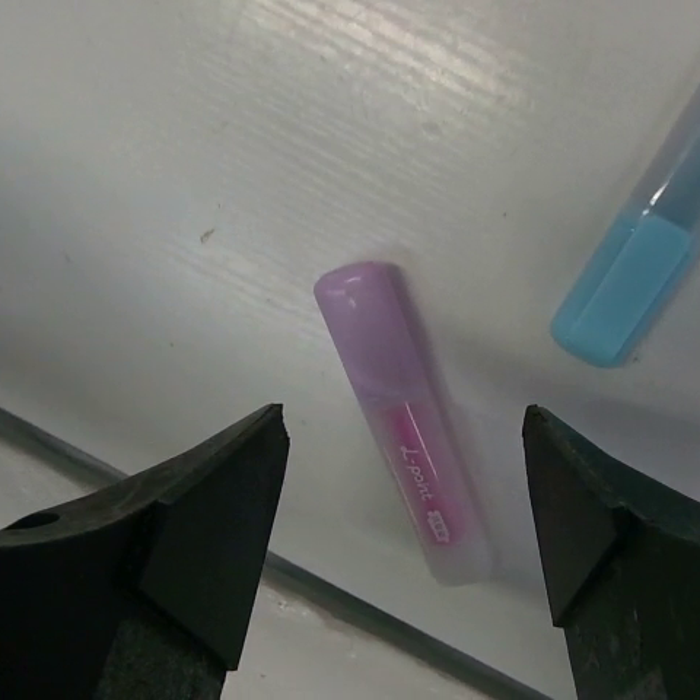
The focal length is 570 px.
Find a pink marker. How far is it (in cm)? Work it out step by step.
Location: (365, 305)
Edge pixels: (375, 437), (442, 412)
Size in the image = sqrt((442 - 375)^2 + (437 - 412)^2) = 72 px
Physical size: about 2.4 cm
Depth = focal length * physical size / size in the image = 570 * 2.4 / 72 = 19.0 cm
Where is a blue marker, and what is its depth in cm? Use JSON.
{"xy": [651, 247], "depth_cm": 15.2}
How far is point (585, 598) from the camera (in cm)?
9.0
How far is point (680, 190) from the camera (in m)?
0.150
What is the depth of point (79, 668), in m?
0.066
